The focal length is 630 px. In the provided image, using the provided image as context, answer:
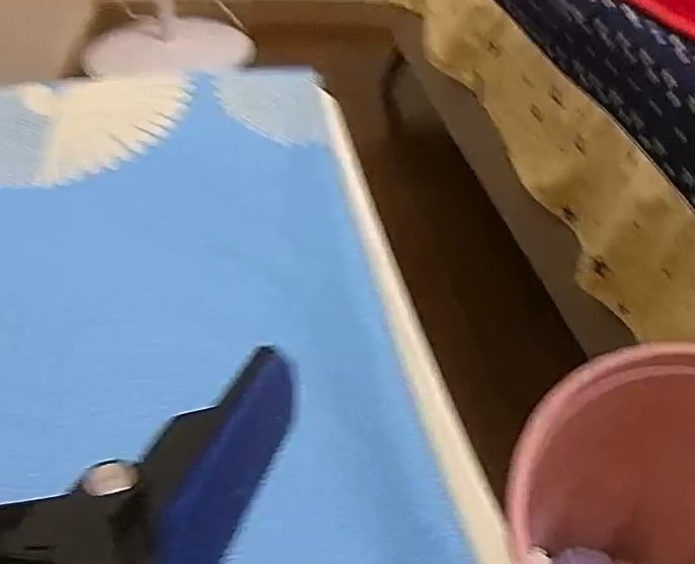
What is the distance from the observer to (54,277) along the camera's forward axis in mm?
380

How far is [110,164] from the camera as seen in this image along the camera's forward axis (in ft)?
1.55

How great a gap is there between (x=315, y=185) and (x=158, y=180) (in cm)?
12.4

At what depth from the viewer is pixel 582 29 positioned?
54.8 cm

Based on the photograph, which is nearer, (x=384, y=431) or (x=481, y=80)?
(x=384, y=431)

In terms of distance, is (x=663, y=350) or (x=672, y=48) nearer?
(x=663, y=350)

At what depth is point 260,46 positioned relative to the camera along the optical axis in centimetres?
143.9

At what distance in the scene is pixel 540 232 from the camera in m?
0.68

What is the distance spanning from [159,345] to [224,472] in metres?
0.27

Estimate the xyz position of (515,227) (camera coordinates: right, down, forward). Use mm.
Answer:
(203, -66, 738)

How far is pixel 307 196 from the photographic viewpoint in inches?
17.42

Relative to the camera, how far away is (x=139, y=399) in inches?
12.60

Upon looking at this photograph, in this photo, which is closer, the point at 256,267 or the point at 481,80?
the point at 256,267

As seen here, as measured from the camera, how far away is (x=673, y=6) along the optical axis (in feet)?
1.61

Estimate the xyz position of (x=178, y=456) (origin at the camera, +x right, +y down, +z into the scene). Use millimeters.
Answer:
(-25, 25, 87)

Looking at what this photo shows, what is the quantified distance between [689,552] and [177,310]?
0.43 meters

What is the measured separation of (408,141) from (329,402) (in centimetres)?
96.2

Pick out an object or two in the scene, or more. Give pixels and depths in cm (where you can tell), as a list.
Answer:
- blue cover (35,335): 34.4 cm
- pink trash bin (542,497)
